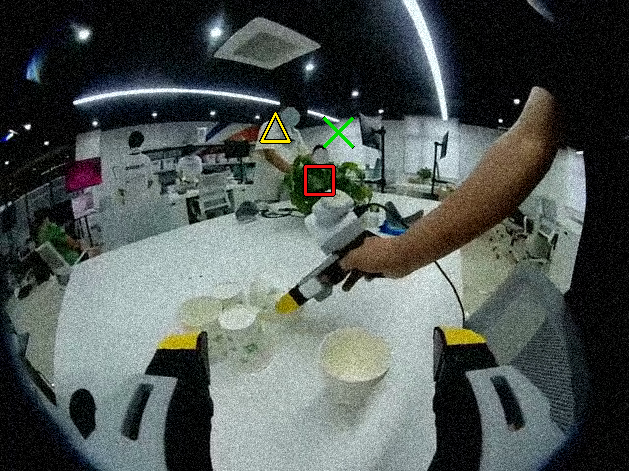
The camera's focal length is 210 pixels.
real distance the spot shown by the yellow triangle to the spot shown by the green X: 5.14 metres.
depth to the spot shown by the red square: 0.78 metres.
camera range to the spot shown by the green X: 5.88 metres.
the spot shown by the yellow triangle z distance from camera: 1.40 metres.
